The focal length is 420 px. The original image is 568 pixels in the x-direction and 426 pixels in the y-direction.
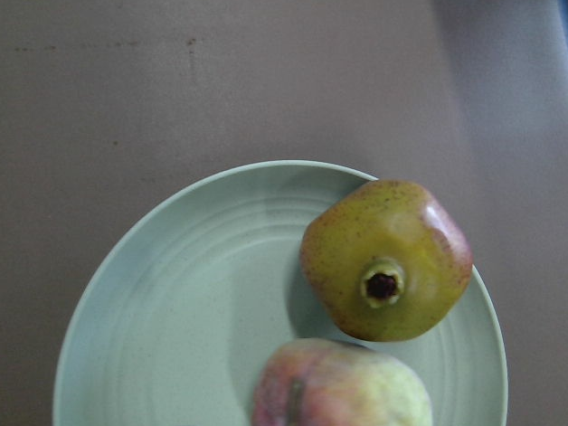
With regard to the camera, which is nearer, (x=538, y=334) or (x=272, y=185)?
(x=272, y=185)

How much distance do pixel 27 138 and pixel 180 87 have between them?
0.084m

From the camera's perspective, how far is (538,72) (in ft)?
0.965

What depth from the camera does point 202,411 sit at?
21.3 cm

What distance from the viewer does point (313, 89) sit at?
25.5 cm

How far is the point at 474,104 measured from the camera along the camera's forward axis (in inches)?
10.99

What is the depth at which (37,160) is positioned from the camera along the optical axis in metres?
0.217

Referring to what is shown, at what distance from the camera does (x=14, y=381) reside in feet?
0.665

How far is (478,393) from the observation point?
0.757ft

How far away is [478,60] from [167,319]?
0.259 meters

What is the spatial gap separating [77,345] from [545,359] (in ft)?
0.897

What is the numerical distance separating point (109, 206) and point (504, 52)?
0.908 feet

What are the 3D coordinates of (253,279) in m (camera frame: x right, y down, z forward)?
(-0.017, 0.036, 0.228)

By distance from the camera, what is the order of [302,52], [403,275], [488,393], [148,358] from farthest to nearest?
[302,52]
[488,393]
[148,358]
[403,275]

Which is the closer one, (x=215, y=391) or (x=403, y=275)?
(x=403, y=275)

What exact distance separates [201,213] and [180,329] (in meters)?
0.060

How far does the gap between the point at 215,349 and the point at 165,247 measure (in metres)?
0.060

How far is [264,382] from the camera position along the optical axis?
0.712 feet

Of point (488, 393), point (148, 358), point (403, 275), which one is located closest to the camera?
point (403, 275)

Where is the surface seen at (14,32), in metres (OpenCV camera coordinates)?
(-0.145, -0.097, 0.223)

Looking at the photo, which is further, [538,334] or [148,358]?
[538,334]

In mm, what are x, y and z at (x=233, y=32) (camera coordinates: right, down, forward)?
(-30, -108, 249)

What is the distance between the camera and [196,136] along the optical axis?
23.6 cm
